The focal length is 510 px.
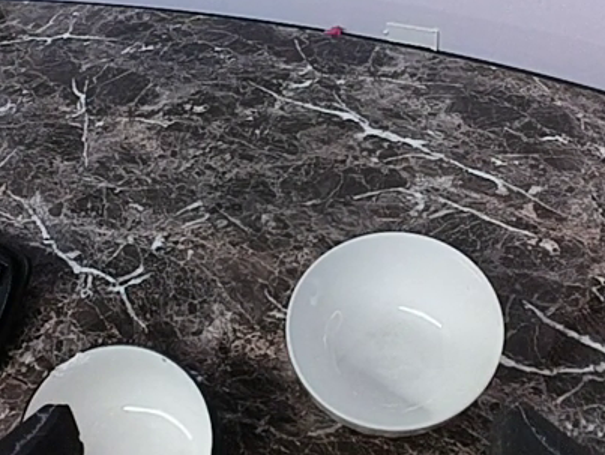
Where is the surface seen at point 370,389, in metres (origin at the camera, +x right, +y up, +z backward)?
(0.040, -0.095, -0.290)

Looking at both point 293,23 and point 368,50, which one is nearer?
point 368,50

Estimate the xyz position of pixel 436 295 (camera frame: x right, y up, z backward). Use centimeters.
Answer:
(8.1, -4.1, -30.3)

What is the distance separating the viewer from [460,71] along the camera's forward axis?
0.502 meters

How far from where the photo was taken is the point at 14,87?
0.569 m

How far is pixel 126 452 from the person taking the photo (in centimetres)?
27.3

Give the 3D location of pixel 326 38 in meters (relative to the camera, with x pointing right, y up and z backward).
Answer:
(0.028, 0.215, -0.560)

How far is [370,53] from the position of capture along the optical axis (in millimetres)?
534

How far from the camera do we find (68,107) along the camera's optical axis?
527 mm

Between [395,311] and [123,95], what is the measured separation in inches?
15.26

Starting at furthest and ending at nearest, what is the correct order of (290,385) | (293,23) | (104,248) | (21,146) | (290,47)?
(293,23) > (290,47) > (21,146) > (104,248) > (290,385)

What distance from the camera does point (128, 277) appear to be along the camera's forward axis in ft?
1.242

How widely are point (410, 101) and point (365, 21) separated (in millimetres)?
156

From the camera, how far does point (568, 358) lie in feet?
1.006

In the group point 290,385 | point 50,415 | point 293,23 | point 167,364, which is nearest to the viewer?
point 50,415

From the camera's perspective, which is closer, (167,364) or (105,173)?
(167,364)

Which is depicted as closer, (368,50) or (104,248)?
(104,248)

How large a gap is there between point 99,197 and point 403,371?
0.298 metres

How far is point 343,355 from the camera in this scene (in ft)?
0.972

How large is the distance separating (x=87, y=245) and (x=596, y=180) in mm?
436

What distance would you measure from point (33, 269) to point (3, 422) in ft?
0.442

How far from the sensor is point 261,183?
0.428m

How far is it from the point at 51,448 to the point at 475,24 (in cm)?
55.7
